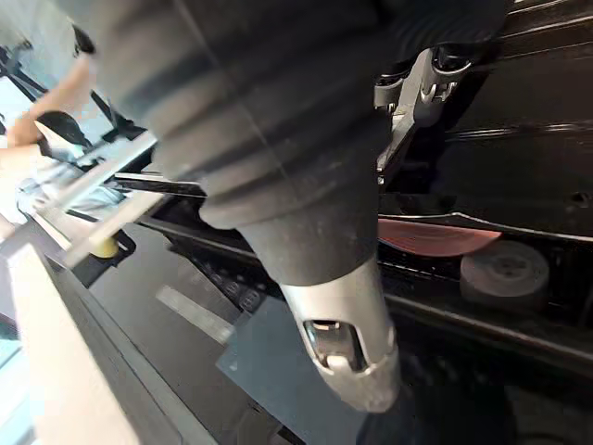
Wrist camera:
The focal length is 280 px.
Given pixel column 334, row 110 and pixel column 399, row 431, the farther one from the lens is pixel column 399, row 431.
Pixel column 119, row 71 has a depth from the camera of 5.9 cm.
Pixel column 390, row 419 sits 14.1 cm from the camera.
The depth of pixel column 195, row 146 is 6.5 cm.
Pixel column 225, row 216 has a depth from the camera of 7.4 cm.
The depth of pixel column 164, row 116 is 6.2 cm.
